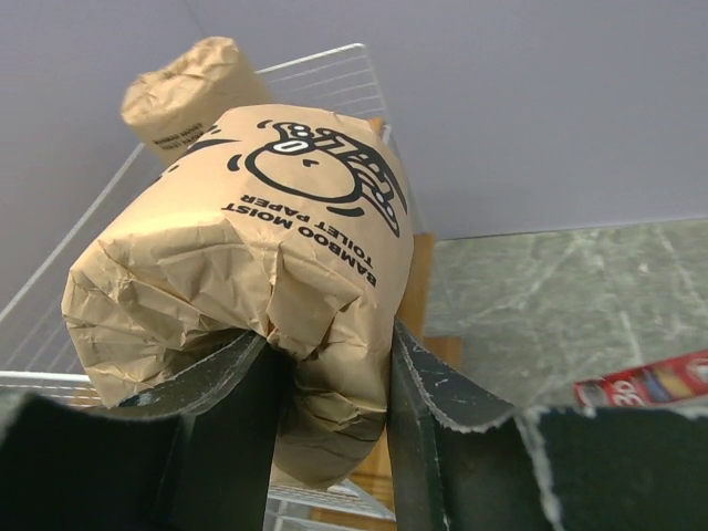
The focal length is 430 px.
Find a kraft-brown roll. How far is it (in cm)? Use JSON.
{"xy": [256, 256], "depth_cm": 10.1}
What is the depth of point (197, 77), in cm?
28.1
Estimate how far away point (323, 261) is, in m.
0.103
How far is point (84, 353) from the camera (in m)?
0.124
